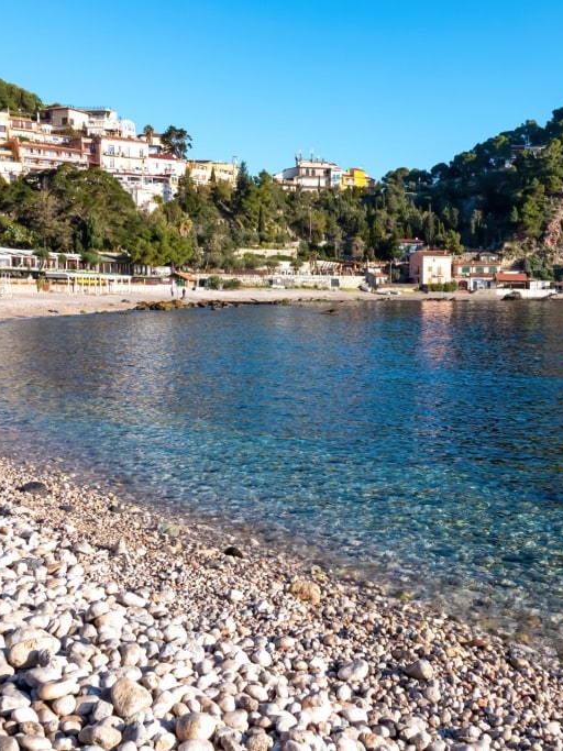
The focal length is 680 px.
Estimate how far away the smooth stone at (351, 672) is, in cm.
651.6
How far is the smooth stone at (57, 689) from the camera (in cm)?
517.0
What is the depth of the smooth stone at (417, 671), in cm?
669.5
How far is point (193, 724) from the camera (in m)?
4.914
